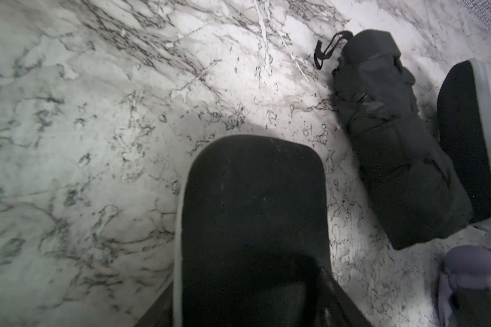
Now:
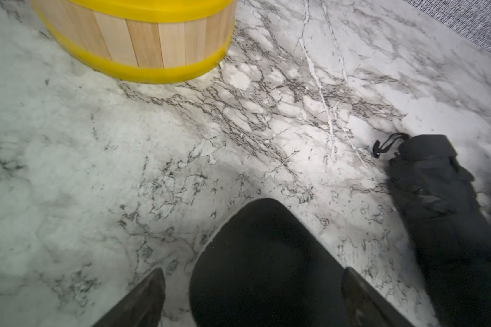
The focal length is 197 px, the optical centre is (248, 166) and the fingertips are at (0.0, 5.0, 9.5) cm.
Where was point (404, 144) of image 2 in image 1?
[347, 45]
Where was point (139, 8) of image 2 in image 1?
out of view
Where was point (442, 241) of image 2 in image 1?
[387, 149]
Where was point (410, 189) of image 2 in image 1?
[355, 98]
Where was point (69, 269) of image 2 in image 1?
out of view
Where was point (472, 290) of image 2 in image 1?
[410, 194]
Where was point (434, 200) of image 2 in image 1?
[379, 107]
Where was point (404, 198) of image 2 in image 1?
[348, 110]
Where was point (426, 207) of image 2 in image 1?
[371, 116]
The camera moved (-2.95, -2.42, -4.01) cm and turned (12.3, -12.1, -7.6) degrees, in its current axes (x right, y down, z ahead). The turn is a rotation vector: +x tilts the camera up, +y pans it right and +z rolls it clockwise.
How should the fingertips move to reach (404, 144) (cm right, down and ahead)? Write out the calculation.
In image 1: (347, 45)
Lens distortion: small, but non-square pixels can throw off triangulation
Depth ≈ 19.1 cm
Right of the camera = (x − centre x) × depth / focal length = (404 − 248) × 19.1 / 197 = 15.1 cm
Down from the camera = (y − centre y) × depth / focal length = (144 − 166) × 19.1 / 197 = -2.1 cm
From the fingertips = (right, down, depth) − fingertips = (15.1, -2.1, 19.1) − (0.0, 5.0, 9.5) = (15.1, -7.1, 9.6) cm
Is that point where the fingertips would close? no
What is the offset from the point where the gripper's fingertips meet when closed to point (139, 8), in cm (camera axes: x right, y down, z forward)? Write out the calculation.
In image 1: out of view, so can't triangulate
Depth ≈ 12.0 cm
Right of the camera ≈ -6.7 cm
Down from the camera ≈ -9.0 cm
From the fingertips = (right, down, depth) − fingertips = (-6.7, -9.0, 12.0) − (0.0, 5.0, 9.5) = (-6.7, -14.0, 2.5) cm
Is that point where the fingertips would close? no
